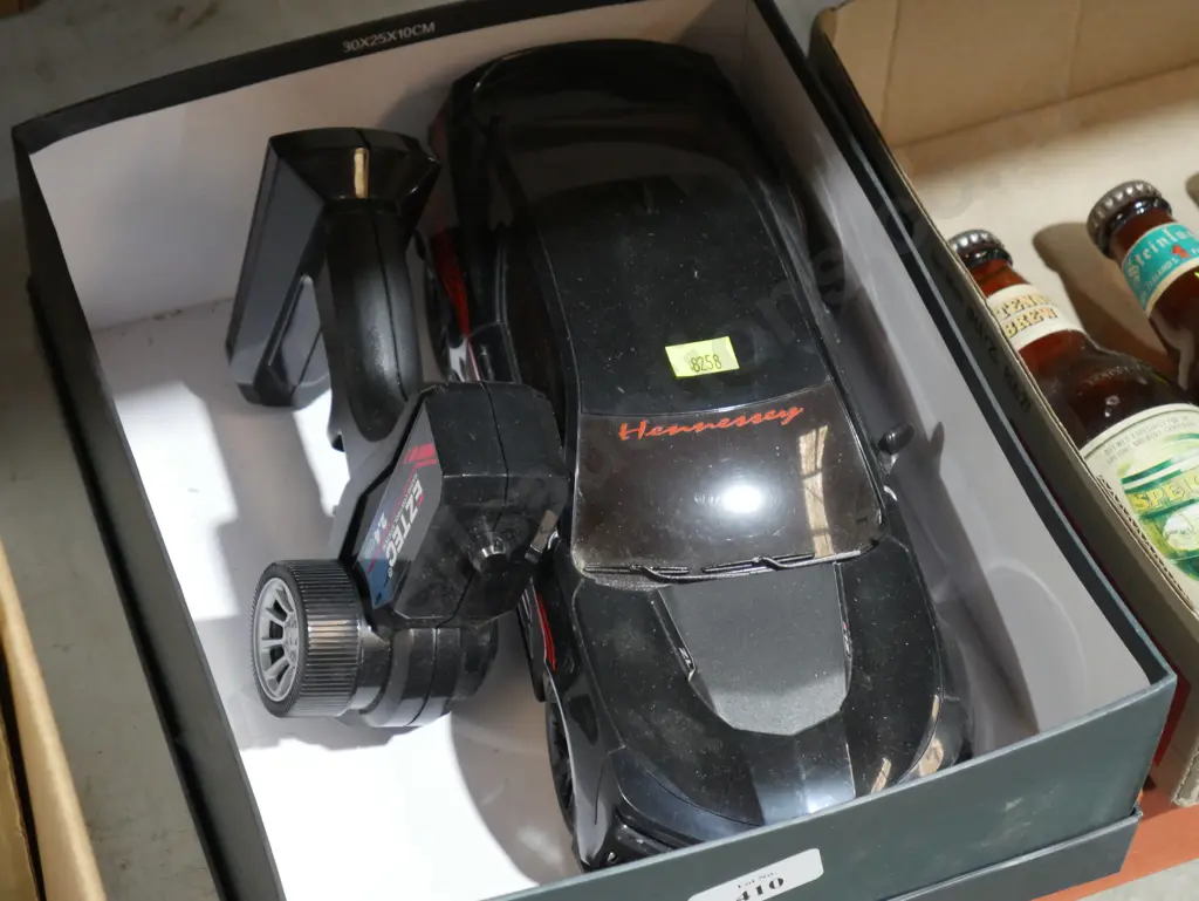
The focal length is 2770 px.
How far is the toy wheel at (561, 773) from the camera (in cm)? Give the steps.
Edge pixels: (550, 698), (569, 830)
Actual size ≈ 4.0 cm
Apparent size = √((569 - 550)² + (830 - 698)²) = 133 px
Distance = focal length × actual size / apparent size = 2770 × 4.0 / 133 = 83.3 cm
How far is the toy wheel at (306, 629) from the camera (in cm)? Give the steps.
Edge pixels: (306, 560), (306, 716)
Actual size ≈ 4.8 cm
Apparent size = 716 - 560 = 156 px
Distance = focal length × actual size / apparent size = 2770 × 4.8 / 156 = 85.2 cm
